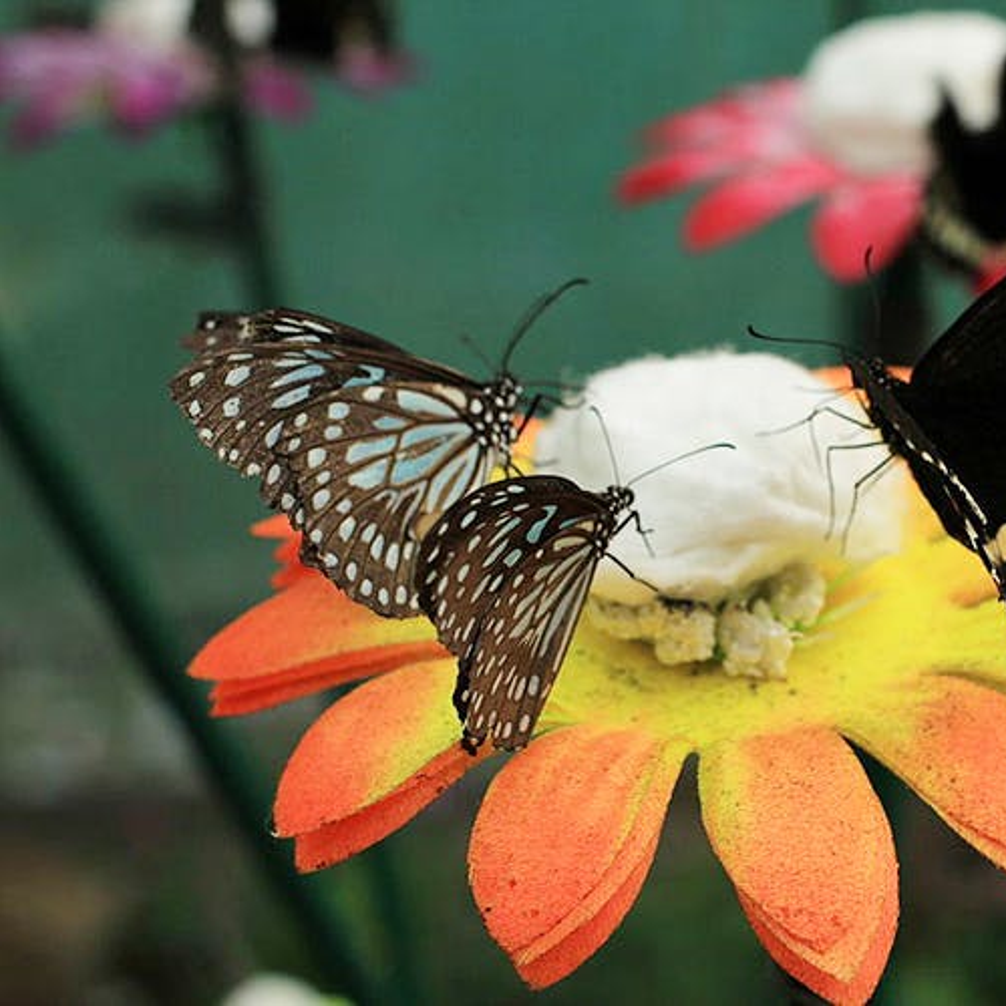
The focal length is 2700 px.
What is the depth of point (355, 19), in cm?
56.3
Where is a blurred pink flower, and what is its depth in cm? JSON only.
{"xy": [890, 145], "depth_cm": 54.2}
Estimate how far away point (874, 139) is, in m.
0.55
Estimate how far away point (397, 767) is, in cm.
31.6
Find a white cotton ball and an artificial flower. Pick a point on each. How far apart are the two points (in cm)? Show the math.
White cotton ball: at (725, 489), depth ≈ 34.7 cm
Artificial flower: at (753, 735), depth ≈ 33.0 cm
Difference across the image ≈ 3.0 cm
Depth difference = 34.7 - 33.0 = 1.7 cm
Straight-line distance = sqrt(difference across the image^2 + depth difference^2) = sqrt(3.0^2 + 1.7^2) = 3.4 cm
